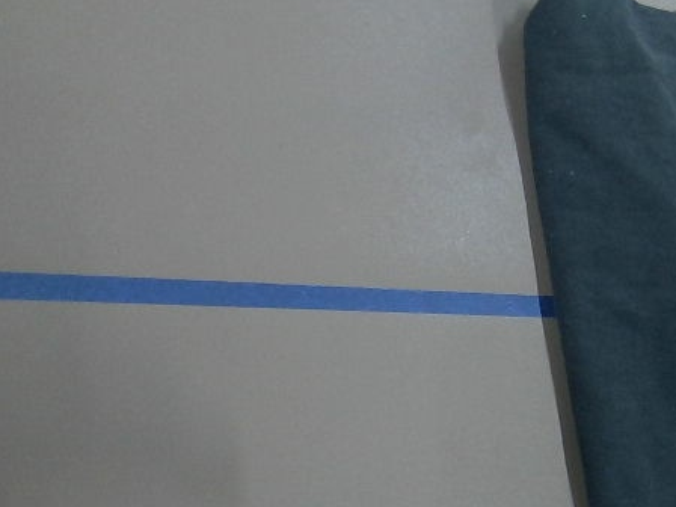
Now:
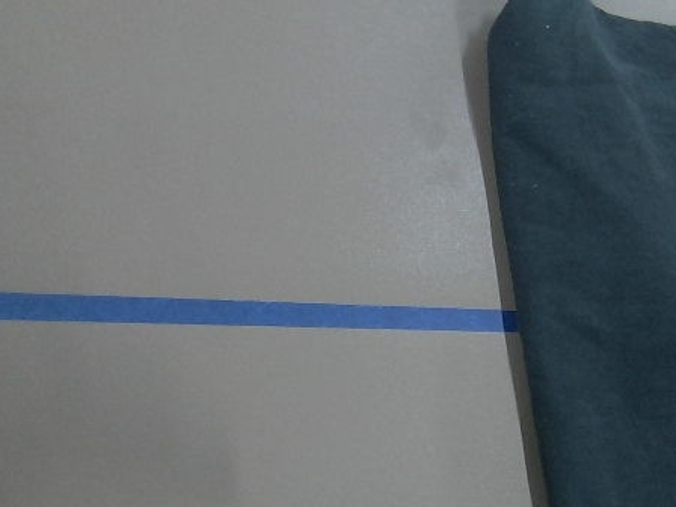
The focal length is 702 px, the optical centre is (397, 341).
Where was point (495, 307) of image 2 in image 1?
[532, 292]
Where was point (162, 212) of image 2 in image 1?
[208, 196]
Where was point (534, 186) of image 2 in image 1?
[571, 173]
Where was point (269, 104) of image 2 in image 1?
[311, 92]
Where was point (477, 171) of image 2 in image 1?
[514, 158]
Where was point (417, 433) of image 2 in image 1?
[458, 416]
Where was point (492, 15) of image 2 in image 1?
[527, 5]
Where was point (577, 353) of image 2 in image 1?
[614, 338]
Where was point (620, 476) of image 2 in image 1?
[657, 459]
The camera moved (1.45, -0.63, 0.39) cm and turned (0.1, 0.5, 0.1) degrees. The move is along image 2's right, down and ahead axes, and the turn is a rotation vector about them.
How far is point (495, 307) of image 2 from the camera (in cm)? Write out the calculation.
In image 1: (532, 292)
Lens distortion: small
Without the rotation = (532, 292) rotated by (-0.1, -0.5, -0.1) degrees = (526, 293)
Parallax in x = 526 - 495 = 31 px
Pixels from centre = 526 - 397 = 129 px
Depth = (focal length * move right - pixels from centre * move ahead) / parallax = (702 * 1.45 - 129 * 0.39) / 31 = (1017.9 - 50.31) / 31 = 967.59 / 31 = 31.2 cm
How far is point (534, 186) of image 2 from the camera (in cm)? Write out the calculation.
In image 1: (571, 173)
Lens distortion: small
Without the rotation = (571, 173) rotated by (-0.1, -0.5, -0.1) degrees = (564, 174)
Parallax in x = 564 - 534 = 30 px
Pixels from centre = 564 - 397 = 167 px
Depth = (focal length * move right - pixels from centre * move ahead) / parallax = (702 * 1.45 - 167 * 0.39) / 30 = (1017.9 - 65.13) / 30 = 952.77 / 30 = 31.8 cm
